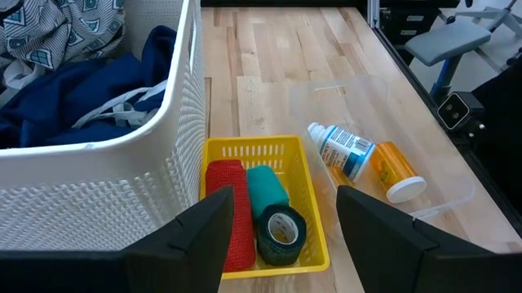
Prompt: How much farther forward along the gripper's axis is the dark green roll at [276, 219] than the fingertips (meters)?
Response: roughly 0.129 m

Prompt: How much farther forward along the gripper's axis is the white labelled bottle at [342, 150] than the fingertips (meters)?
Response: roughly 0.210 m

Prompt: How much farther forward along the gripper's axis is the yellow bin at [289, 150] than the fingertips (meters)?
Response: roughly 0.217 m

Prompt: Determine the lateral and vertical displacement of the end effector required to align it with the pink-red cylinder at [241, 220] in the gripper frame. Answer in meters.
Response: left by 0.032 m, down by 0.098 m

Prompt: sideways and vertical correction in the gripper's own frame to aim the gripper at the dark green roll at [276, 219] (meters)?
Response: right by 0.003 m, down by 0.101 m

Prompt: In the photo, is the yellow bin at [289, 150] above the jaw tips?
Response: yes

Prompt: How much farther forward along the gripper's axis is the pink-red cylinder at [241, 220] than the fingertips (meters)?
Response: roughly 0.124 m

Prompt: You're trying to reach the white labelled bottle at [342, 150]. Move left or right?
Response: right

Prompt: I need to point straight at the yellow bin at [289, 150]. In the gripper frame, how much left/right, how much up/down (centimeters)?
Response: right by 2.3 cm, down by 5.9 cm

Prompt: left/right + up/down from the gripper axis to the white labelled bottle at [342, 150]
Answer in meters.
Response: right by 0.087 m, down by 0.057 m

